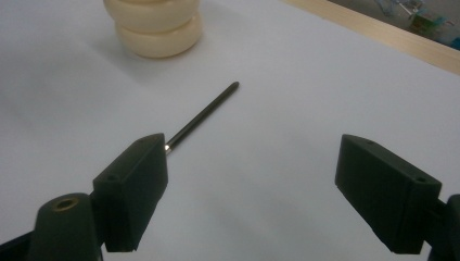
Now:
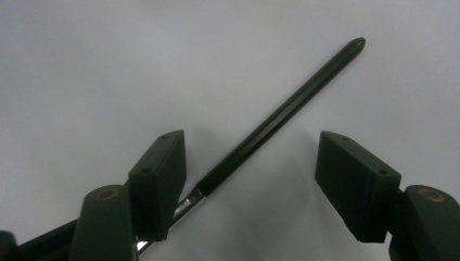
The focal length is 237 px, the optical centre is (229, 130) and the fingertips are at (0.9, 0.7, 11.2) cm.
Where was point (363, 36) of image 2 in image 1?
[238, 81]
